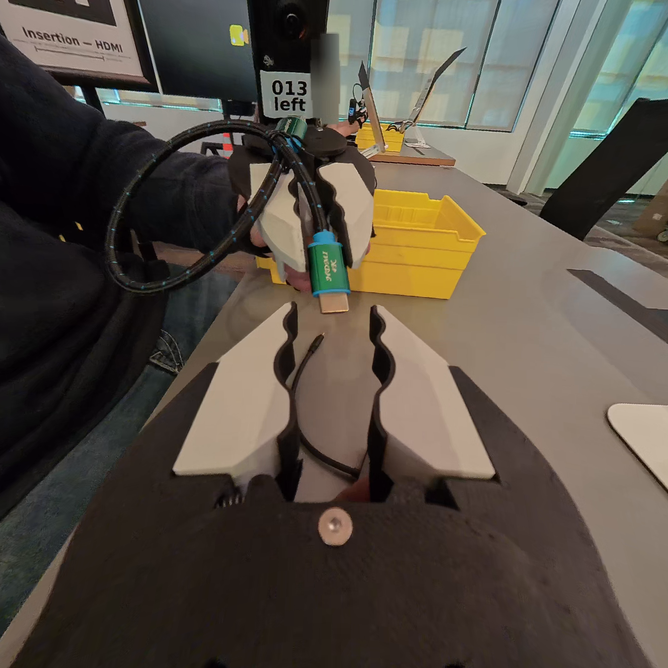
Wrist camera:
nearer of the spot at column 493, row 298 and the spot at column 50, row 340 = the spot at column 50, row 340
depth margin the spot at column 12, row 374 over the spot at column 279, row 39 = 35 millimeters
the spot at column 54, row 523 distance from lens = 204 millimeters
